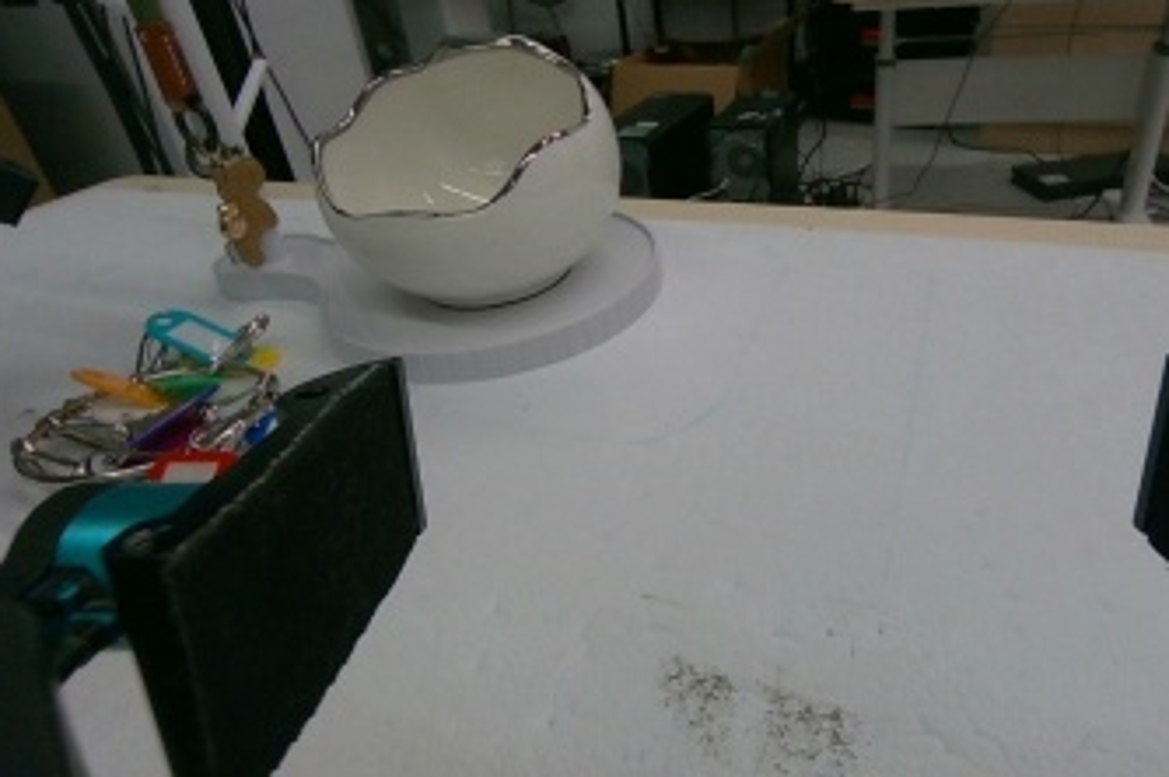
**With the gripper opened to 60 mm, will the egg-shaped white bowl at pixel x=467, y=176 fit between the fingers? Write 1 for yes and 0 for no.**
0

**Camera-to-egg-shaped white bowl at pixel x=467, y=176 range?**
Approximately 389 mm.

